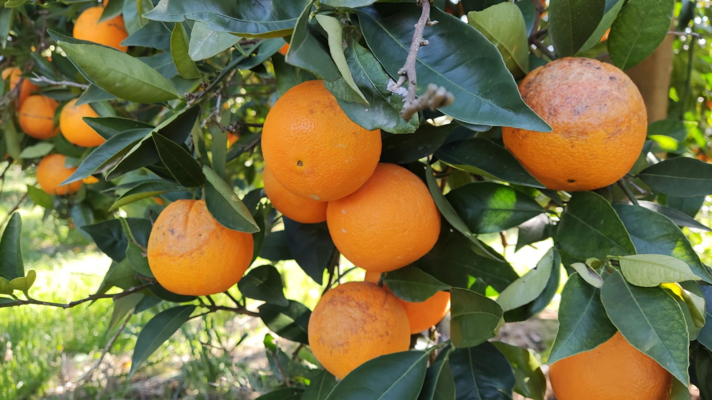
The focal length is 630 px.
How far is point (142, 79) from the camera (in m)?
0.38
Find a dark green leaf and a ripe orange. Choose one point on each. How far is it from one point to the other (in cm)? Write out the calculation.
Dark green leaf: pixel (451, 67), depth ~ 32.4 cm
Ripe orange: pixel (580, 124), depth ~ 35.1 cm
Gap in the image plane ~ 8.1 cm
Depth gap = 35.1 - 32.4 = 2.7 cm
Distance = sqrt(gap in the image plane**2 + depth gap**2) = sqrt(8.1**2 + 2.7**2) = 8.5 cm
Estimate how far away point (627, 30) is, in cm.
39.8
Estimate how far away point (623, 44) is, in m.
0.40
